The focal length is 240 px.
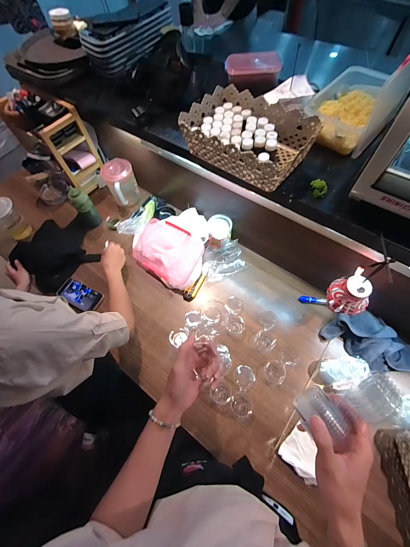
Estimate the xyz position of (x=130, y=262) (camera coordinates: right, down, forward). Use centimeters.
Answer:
(-27.9, -4.2, 89.7)

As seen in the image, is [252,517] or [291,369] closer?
[252,517]

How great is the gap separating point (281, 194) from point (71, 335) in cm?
55.3

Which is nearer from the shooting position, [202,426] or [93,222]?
[202,426]

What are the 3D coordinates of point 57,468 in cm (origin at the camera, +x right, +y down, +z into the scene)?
(-76.0, 100.3, 123.4)

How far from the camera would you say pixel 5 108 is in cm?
94.8

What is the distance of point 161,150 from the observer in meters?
0.761

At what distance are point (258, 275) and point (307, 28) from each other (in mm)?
2411

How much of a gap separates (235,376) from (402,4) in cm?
227.8

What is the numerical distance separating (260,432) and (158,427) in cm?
36.8

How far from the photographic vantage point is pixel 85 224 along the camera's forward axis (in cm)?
95.8

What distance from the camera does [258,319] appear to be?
78.1cm

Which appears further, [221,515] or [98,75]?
[98,75]

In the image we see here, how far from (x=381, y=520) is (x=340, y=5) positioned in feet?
9.354

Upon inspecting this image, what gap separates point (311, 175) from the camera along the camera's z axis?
594 millimetres

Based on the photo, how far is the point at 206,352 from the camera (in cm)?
43.8

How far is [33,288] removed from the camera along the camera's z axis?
2.905ft

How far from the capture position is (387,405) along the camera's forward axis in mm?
542

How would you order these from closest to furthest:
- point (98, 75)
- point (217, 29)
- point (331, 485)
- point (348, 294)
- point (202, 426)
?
point (331, 485) < point (348, 294) < point (202, 426) < point (98, 75) < point (217, 29)

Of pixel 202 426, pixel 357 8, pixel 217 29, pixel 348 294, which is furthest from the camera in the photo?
pixel 357 8

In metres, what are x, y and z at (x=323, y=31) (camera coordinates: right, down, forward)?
(0.942, -1.931, 1.917)

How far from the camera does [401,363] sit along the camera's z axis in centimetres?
67.6

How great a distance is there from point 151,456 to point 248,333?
44.5 cm
